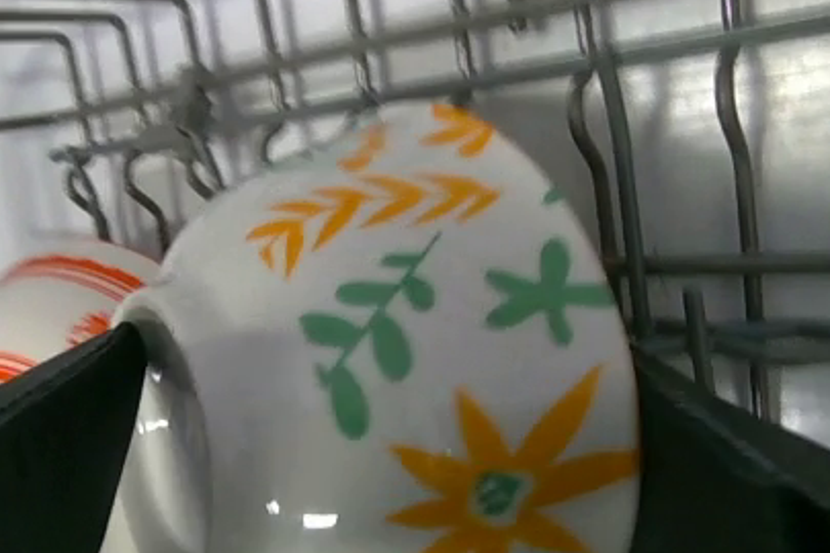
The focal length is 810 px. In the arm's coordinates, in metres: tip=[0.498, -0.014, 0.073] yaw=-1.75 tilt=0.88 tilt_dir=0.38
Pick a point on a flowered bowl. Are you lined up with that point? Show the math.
Flowered bowl: at (382, 468)
Going straight down, the gripper lands at: (366, 352)
Offset right in the image ≈ 0.027 m
Offset up in the image ≈ -0.003 m
Image right, in the arm's axes = (cos(yaw), sin(yaw)) = (cos(-1.75), sin(-1.75)) = (-0.178, -0.984)
Image up, in the arm's axes = (-sin(yaw), cos(yaw)) = (0.984, -0.178)
Move = offset right · image right + offset up · image up = 0.027 · (-0.178, -0.984) + (-0.003) · (0.984, -0.178) = (-0.008, -0.026) m
Goal = tip + move = (0.498, -0.014) + (-0.008, -0.026) = (0.490, -0.040) m
Distance to move = √((-0.008)² + (-0.026)²) = 0.027 m
Lined up (within 0.02 m)? 0.027 ≥ 0.02, so no
